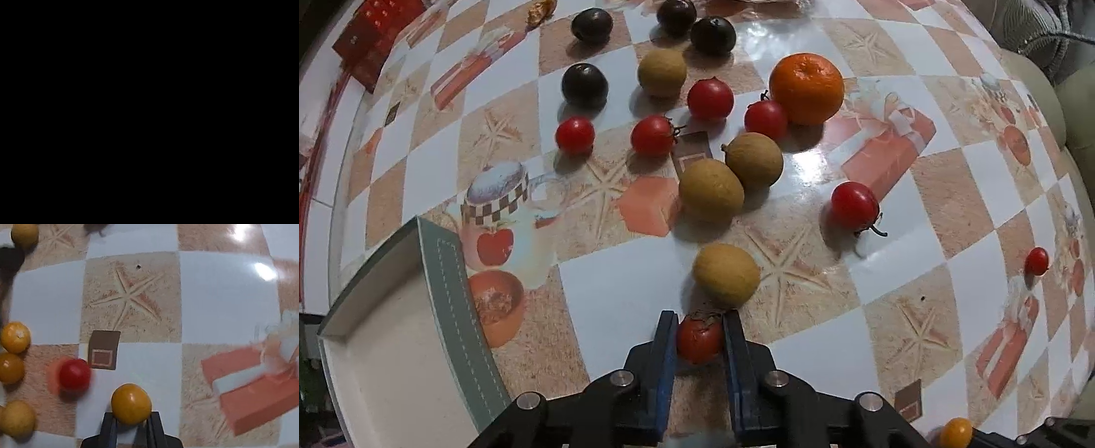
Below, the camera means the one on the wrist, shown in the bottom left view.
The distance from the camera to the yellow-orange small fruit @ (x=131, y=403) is 10.7 cm.
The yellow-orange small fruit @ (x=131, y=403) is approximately 2.0 cm in width.
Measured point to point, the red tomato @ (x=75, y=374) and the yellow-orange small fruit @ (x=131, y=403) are 3.4 cm apart.
